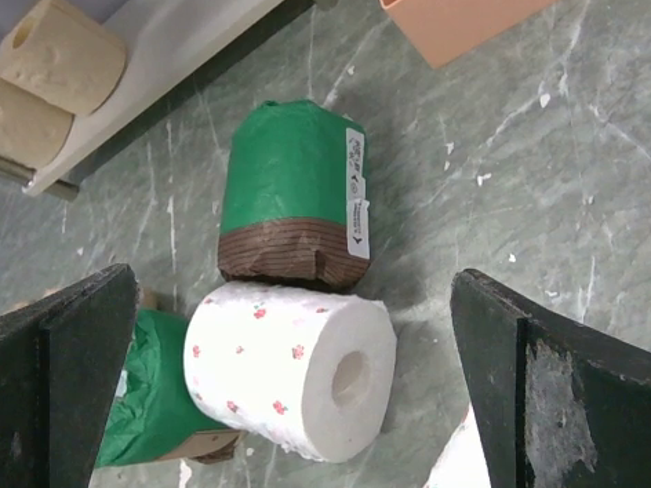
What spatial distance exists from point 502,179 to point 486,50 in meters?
0.119

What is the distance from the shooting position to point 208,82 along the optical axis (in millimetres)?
657

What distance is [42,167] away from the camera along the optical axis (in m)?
0.706

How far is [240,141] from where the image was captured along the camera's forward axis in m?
0.432

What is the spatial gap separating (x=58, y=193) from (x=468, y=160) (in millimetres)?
589

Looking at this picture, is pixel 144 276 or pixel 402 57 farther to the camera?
pixel 144 276

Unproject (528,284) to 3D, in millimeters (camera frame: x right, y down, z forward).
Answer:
(137, 27, 370)

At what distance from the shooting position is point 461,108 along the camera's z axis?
0.439m

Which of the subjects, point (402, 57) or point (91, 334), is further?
point (402, 57)

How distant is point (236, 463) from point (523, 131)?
14.04 inches

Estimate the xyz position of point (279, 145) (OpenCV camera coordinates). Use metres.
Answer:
(-0.035, -0.074, 0.402)

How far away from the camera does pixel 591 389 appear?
0.078 metres

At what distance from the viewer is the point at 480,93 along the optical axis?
1.419 ft

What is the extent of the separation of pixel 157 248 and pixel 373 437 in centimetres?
34.3

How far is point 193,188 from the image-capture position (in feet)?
2.005

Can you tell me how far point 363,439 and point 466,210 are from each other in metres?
0.182

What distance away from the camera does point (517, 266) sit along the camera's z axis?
1.238ft

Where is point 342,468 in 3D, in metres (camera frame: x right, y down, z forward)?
(0.013, 0.166, 0.411)

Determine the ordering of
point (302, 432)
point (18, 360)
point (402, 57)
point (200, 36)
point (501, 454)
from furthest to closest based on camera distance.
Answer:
point (200, 36) → point (402, 57) → point (302, 432) → point (501, 454) → point (18, 360)

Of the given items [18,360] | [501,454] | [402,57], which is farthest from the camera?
[402,57]

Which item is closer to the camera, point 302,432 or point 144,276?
point 302,432

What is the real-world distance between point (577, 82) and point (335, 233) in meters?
0.207

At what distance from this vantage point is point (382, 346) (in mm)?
391
